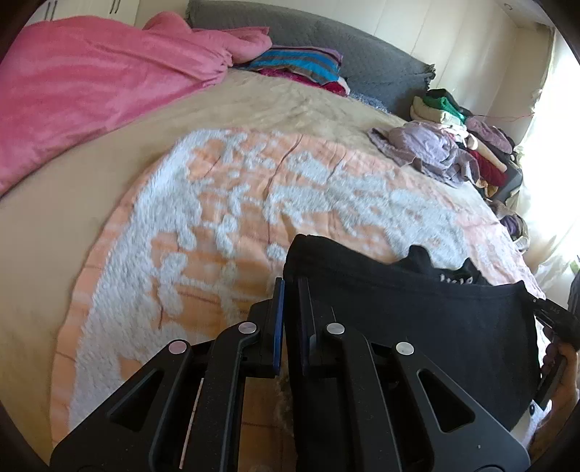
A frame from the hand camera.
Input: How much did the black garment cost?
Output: The photo doesn't show what the black garment cost, so I can't tell.
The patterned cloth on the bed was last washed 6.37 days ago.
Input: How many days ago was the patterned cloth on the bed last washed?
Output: It was last washed 6.37 days ago.
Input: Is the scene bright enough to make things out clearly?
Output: Yes, the scene is well lit and things are easy to make out.
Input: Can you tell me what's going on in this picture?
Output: A black garment is spread out on a bed over an orange-and-white patterned cloth, with dark gripper arms in front, pink fabric to the left and a pile of clothes in the background.
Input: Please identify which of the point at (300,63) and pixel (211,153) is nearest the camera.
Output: pixel (211,153)
